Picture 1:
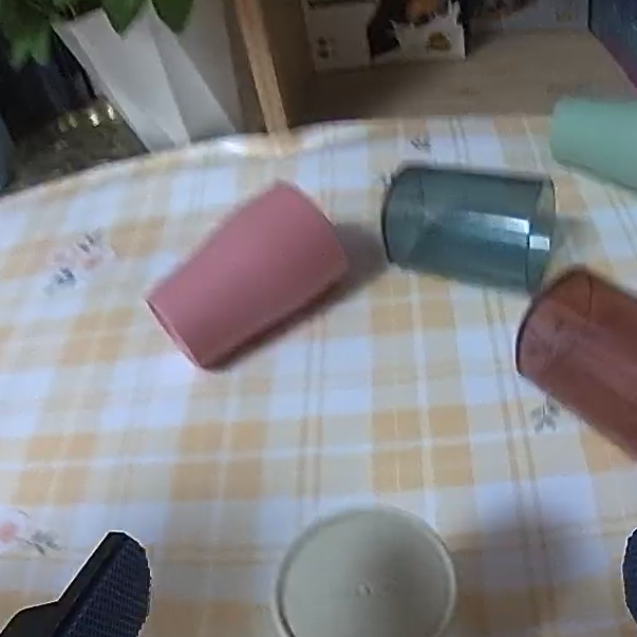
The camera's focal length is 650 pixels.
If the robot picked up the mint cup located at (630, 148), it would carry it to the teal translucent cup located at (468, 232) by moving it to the left in the frame.
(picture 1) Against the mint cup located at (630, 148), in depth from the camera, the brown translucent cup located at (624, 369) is closer.
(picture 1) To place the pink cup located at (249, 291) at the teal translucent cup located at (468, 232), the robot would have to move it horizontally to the right in the image.
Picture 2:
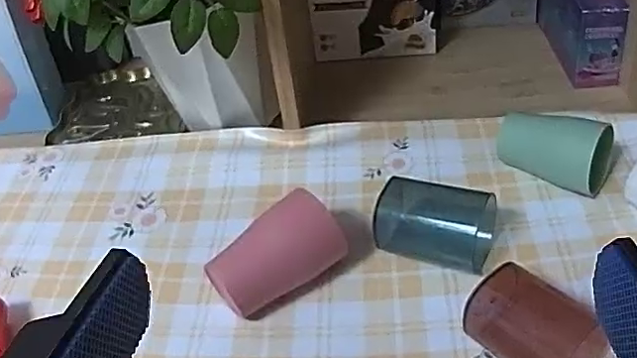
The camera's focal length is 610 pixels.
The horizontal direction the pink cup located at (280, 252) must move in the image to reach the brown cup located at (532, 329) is right.
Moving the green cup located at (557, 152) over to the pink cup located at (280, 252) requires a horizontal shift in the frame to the left.
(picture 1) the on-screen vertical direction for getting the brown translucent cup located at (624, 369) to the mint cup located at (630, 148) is up
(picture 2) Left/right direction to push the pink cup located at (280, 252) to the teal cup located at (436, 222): right.
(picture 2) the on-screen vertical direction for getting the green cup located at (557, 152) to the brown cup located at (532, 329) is down
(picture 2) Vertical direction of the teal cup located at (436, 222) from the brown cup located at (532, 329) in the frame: up
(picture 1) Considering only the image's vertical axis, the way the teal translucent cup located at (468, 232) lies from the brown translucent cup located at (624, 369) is up.
